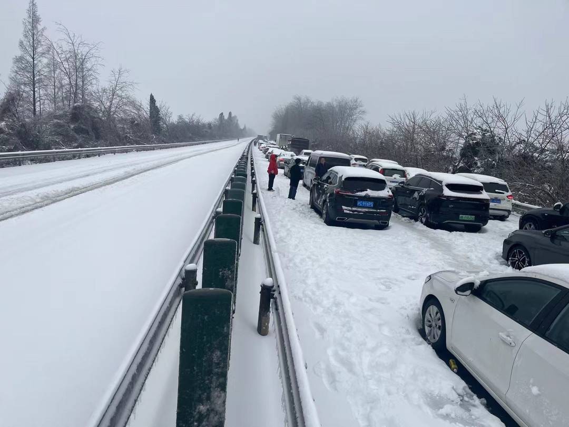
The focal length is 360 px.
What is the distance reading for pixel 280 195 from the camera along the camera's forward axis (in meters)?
16.3

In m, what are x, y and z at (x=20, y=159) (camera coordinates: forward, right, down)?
(18.38, -13.32, -2.70)

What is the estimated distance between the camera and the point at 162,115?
69.2 metres

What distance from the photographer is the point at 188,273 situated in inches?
183

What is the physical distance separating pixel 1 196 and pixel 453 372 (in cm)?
1184

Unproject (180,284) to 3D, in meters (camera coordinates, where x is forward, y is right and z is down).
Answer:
(4.92, -1.40, 0.96)

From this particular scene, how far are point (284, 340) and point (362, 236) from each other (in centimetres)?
668

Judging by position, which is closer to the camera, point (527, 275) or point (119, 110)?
point (527, 275)

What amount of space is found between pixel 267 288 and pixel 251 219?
23.7ft

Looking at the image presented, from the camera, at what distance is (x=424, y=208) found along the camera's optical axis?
11.6m

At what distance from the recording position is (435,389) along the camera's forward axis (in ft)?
12.1

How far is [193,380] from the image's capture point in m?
2.74

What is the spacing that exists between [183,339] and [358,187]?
8558 millimetres

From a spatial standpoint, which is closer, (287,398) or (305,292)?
(287,398)

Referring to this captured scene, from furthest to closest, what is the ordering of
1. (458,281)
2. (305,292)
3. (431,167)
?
(431,167) → (305,292) → (458,281)

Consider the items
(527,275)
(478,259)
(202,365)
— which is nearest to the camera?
(202,365)

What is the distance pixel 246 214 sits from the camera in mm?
12039

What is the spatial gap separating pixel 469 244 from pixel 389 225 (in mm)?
2650

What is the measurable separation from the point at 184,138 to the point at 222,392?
263ft

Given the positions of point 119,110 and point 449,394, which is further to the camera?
point 119,110

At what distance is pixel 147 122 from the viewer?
49.9 m

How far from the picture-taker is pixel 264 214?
9.37m

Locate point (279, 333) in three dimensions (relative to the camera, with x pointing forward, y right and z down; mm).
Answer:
(4035, -56, 1329)
